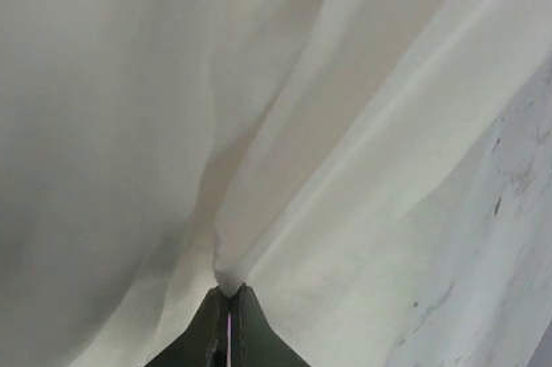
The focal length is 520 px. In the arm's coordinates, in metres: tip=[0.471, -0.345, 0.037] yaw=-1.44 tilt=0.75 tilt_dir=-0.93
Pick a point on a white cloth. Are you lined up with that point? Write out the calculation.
White cloth: pixel (57, 100)
Where the gripper would land if it went straight down: (187, 268)
Gap right in the picture ≈ -0.031 m
Gap up in the picture ≈ 0.060 m
Picture right, in the arm's axes = (cos(yaw), sin(yaw)) = (cos(-1.44), sin(-1.44)) = (0.130, -0.991)
Picture up, in the arm's axes = (-sin(yaw), cos(yaw)) = (0.991, 0.130)
Move = gap right · picture right + gap up · picture up = -0.031 · (0.130, -0.991) + 0.060 · (0.991, 0.130) = (0.055, 0.039) m
Target = tip + move = (0.471, -0.345) + (0.055, 0.039) = (0.526, -0.306) m
Distance to move = √(0.055² + 0.039²) = 0.067 m
Lined up (within 0.02 m)? 0.067 ≥ 0.02, so no
